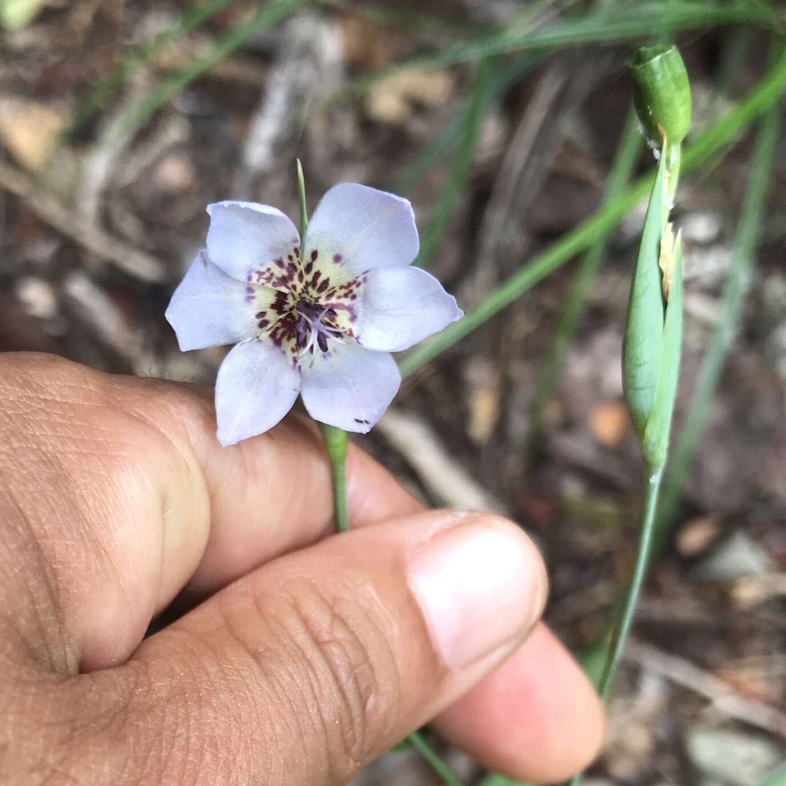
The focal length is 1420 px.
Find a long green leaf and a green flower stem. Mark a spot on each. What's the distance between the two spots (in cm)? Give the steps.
Long green leaf: at (725, 314), depth ≈ 24.7 cm
Green flower stem: at (602, 691), depth ≈ 18.4 cm
Offset in the image plane ≈ 6.6 cm
Depth offset = 24.7 − 18.4 = 6.3 cm
Straight-line distance = √(offset in the image plane² + depth offset²) = √(6.6² + 6.3²) = 9.1 cm
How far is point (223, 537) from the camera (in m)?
0.211
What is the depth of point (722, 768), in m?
0.286
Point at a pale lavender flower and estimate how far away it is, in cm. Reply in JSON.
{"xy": [309, 308], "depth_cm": 17.6}
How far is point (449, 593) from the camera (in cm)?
19.1
